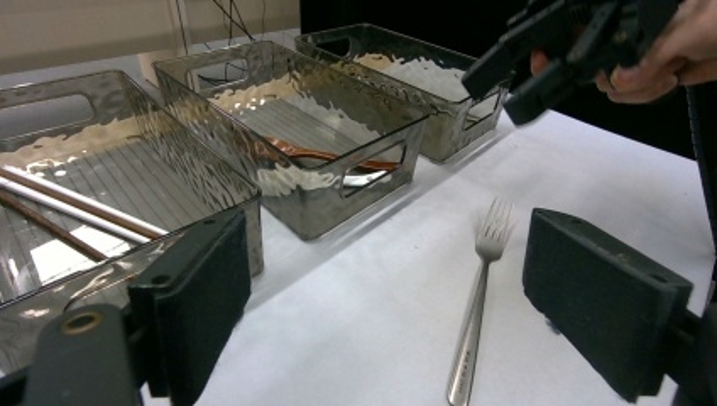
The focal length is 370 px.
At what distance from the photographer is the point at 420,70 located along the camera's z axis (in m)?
0.55

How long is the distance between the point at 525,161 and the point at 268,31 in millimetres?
1610

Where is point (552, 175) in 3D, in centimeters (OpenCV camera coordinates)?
(22.8, -3.3, 43.0)

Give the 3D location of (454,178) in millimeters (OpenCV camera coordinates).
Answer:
(106, -27, 405)

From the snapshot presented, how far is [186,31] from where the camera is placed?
4.877 ft

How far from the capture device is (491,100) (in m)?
0.45

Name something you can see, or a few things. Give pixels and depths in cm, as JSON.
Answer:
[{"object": "fork", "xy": [476, 305], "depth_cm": 27.4}]

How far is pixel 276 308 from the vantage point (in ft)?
0.85

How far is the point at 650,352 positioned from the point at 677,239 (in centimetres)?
39.4

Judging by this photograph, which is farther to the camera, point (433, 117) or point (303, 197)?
point (433, 117)

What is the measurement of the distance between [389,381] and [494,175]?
0.27 metres

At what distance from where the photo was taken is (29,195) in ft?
1.03

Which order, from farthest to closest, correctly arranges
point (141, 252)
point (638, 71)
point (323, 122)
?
point (323, 122) → point (638, 71) → point (141, 252)

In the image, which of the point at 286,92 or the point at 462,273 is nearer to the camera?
the point at 462,273

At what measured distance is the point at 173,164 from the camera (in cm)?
35.8

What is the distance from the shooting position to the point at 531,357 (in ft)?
0.81

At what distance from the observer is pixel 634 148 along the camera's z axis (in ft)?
1.66

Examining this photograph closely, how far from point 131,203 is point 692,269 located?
0.51 m
